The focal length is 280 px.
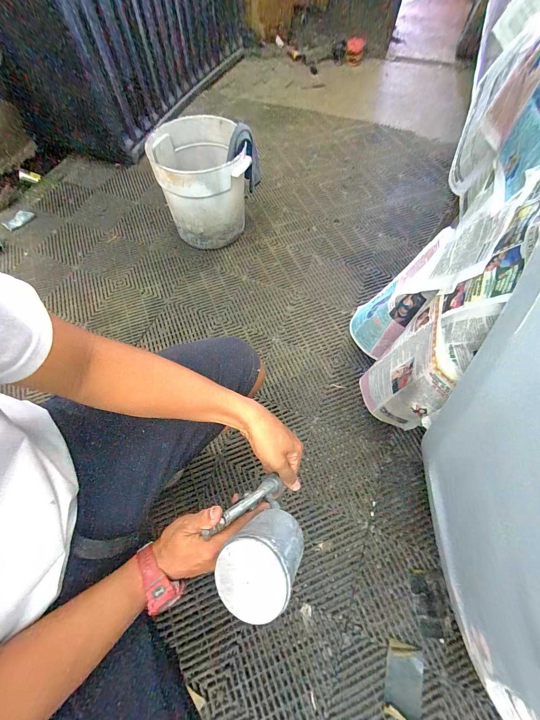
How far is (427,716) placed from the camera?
21.14 inches

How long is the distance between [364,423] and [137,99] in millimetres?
1468

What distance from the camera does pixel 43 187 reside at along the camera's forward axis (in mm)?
1244

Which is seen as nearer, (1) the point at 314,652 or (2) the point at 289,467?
(2) the point at 289,467

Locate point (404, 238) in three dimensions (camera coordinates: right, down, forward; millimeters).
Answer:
(477, -431, 1052)

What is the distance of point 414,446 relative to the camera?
0.778 metres

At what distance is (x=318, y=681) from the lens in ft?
1.823

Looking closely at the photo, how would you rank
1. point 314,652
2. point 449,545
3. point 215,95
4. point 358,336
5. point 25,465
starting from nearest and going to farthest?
point 25,465 < point 449,545 < point 314,652 < point 358,336 < point 215,95

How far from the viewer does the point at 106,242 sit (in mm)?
1107

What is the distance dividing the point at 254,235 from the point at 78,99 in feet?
2.923

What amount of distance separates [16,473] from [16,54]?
5.212 ft

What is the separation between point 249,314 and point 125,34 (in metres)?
1.164

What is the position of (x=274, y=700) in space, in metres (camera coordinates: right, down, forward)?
(0.007, 0.674, 0.537)

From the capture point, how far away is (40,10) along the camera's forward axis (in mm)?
912

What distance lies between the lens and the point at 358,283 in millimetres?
1024

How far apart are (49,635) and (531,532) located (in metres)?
0.522

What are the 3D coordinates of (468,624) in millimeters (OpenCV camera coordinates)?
(262, 351, 377)

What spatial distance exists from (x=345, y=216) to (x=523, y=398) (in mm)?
1002

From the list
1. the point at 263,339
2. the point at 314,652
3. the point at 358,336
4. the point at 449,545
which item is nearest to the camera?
the point at 449,545

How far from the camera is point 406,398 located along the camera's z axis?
55.1 centimetres

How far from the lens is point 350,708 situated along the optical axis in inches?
21.12

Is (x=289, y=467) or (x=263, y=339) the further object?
(x=263, y=339)

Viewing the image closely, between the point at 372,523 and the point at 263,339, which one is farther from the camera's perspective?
the point at 263,339
